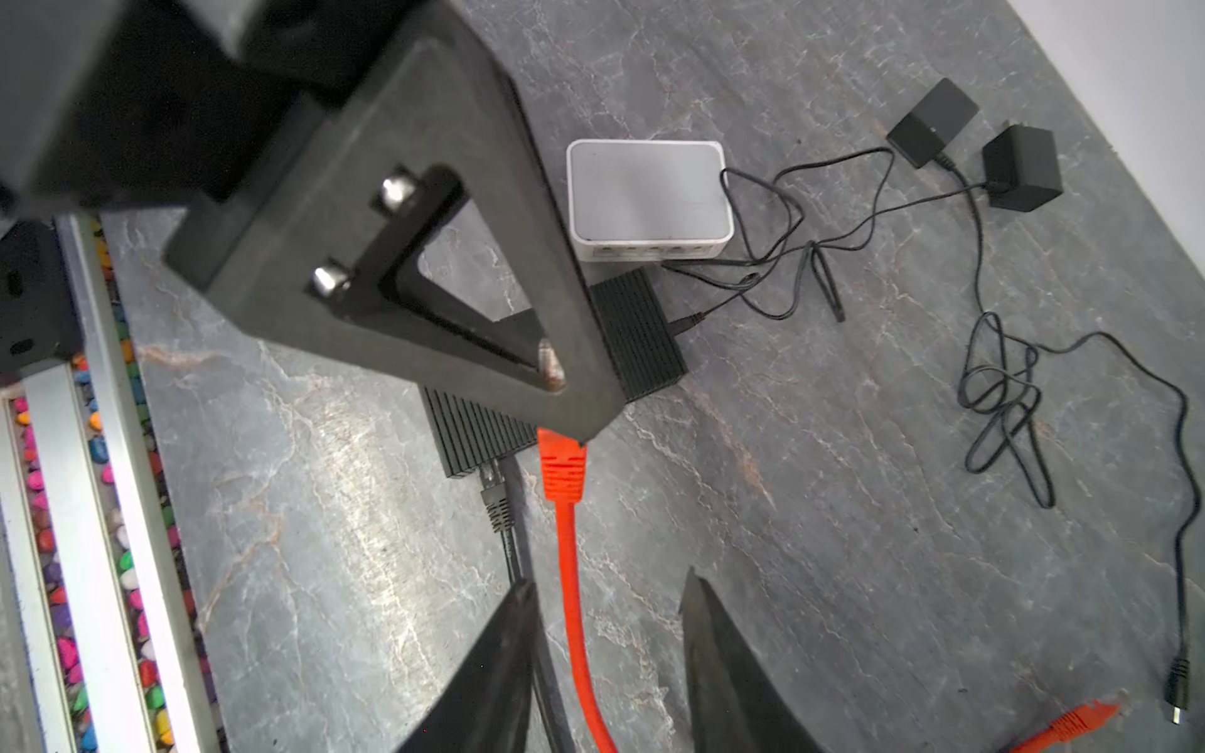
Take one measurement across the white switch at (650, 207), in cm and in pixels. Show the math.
Actual size ≈ 7.4 cm
Edge pixels: (650, 140), (650, 261)
Size in pixels = 261 - 140 = 121 px
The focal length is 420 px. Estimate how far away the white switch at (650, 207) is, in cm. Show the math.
Depth = focal length · actual size / size in pixels = 420 · 7.4 / 121 = 25.7 cm
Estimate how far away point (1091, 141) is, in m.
0.352
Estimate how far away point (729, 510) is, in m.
0.251
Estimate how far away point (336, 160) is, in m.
0.069
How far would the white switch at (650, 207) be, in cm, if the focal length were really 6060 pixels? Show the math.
Depth = focal length · actual size / size in pixels = 6060 · 7.4 / 121 = 370.6 cm
